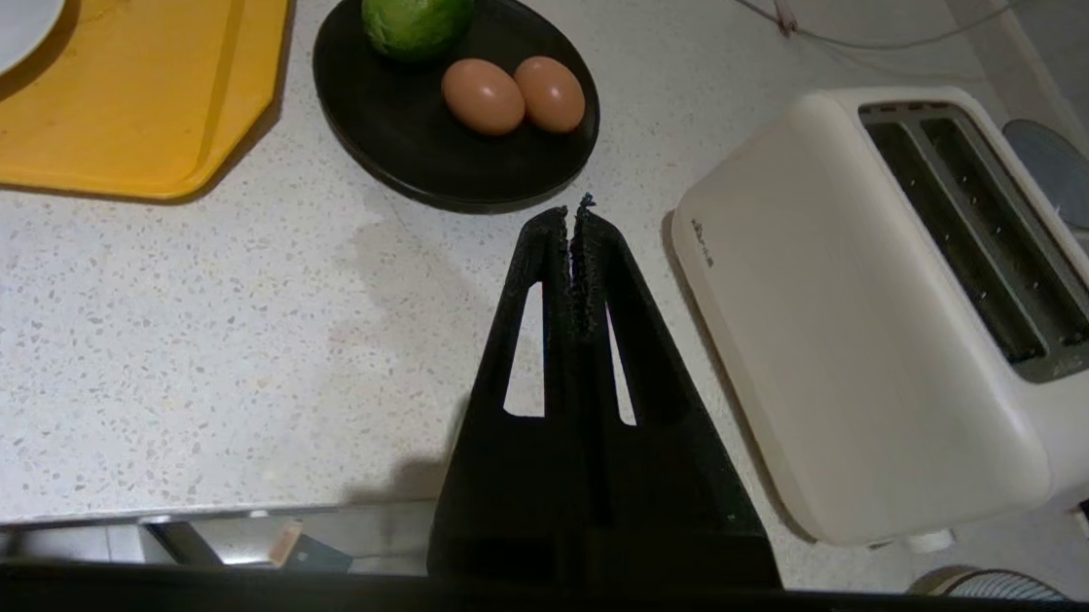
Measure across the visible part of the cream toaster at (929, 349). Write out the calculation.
Real size: about 20.8 cm
Edge pixels: (818, 90), (1000, 515)
Apparent size = sqrt((1000 - 818)^2 + (515 - 90)^2) = 462 px
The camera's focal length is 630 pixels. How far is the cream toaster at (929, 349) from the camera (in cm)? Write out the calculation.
Distance from the camera = focal length * real size / apparent size = 630 * 20.8 / 462 = 28.4 cm
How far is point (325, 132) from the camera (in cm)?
40.6
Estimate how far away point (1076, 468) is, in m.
0.257
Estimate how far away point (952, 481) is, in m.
0.278
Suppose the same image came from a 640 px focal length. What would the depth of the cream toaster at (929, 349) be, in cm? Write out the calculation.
Distance from the camera = focal length * real size / apparent size = 640 * 20.8 / 462 = 28.8 cm
